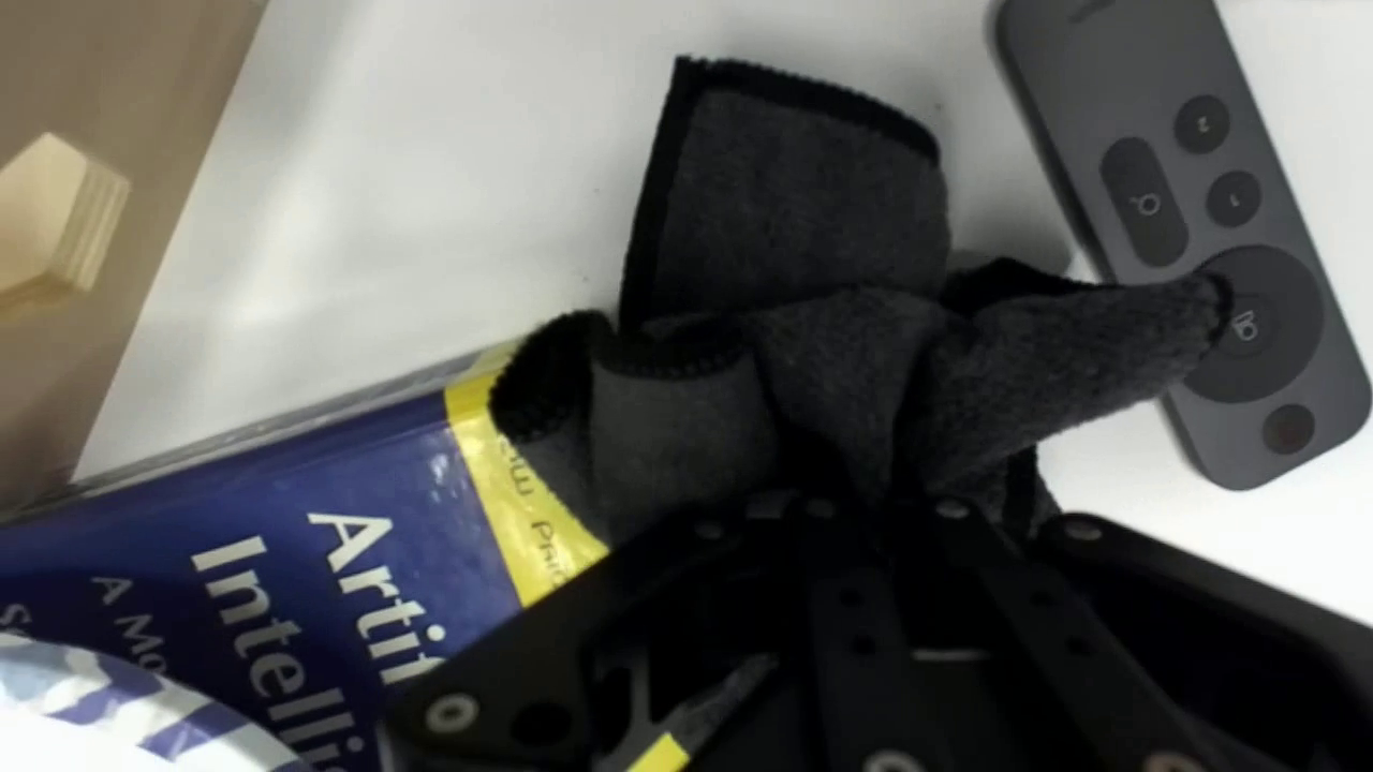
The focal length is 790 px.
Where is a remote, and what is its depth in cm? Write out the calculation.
Pixel: (1191, 216)
Opposite edges: (1103, 256), (1285, 177)
Size in pixels = √((1285 − 1103)² + (256 − 177)²) = 198 px
Actual size ≈ 4.6 cm
Distance from the camera = focal length × actual size / size in pixels = 790 × 4.6 / 198 = 18.4 cm
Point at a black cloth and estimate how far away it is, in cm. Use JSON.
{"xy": [799, 204], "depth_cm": 15.8}
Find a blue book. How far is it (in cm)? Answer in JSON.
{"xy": [354, 484], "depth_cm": 15.5}
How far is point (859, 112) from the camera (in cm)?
16.0
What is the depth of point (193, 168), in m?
0.183
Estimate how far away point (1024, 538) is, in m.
0.135
